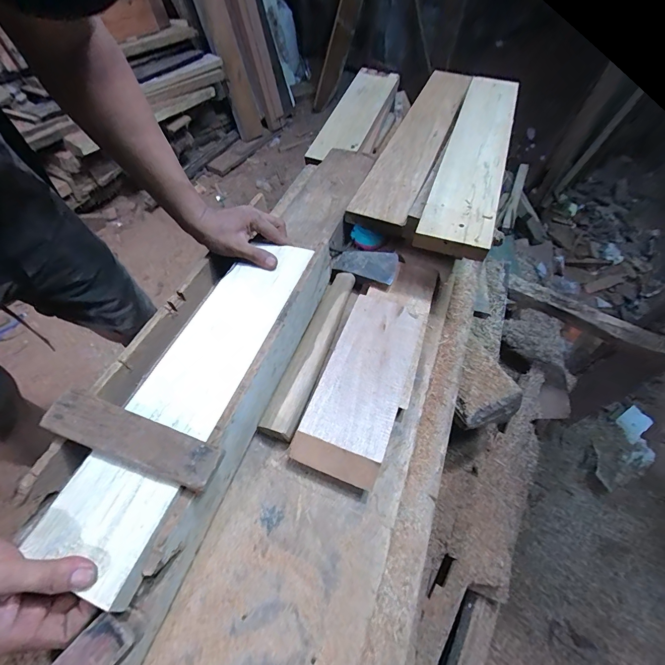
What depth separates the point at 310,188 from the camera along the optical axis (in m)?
0.692

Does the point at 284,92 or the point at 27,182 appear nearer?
the point at 27,182

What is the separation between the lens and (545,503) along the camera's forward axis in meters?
1.219

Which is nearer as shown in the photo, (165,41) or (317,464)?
(317,464)

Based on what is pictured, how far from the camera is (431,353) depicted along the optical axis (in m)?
0.550

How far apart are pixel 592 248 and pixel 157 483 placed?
2112mm

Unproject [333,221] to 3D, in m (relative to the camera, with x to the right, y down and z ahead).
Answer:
(0.001, -0.196, 0.621)

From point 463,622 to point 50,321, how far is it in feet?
5.012

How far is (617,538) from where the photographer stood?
1186 millimetres

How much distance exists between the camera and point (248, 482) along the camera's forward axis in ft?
1.408

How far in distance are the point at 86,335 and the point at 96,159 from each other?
673 millimetres

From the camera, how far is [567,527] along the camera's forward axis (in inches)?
46.93

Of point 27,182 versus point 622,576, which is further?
point 622,576

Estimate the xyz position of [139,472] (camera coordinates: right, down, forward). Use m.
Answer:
(-0.186, 0.135, 0.340)

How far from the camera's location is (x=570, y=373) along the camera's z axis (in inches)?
44.68

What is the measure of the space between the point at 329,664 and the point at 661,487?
1564 millimetres

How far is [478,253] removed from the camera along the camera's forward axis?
0.503 m

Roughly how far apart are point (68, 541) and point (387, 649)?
0.322m

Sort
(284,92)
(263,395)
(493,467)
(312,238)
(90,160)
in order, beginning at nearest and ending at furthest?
(263,395) → (312,238) → (493,467) → (90,160) → (284,92)

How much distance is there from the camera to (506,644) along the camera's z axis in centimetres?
103.8

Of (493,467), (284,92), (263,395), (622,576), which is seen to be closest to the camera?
(263,395)

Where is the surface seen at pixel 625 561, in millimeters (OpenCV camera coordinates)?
(951, 744, 1147)

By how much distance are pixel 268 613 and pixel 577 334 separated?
4.943ft
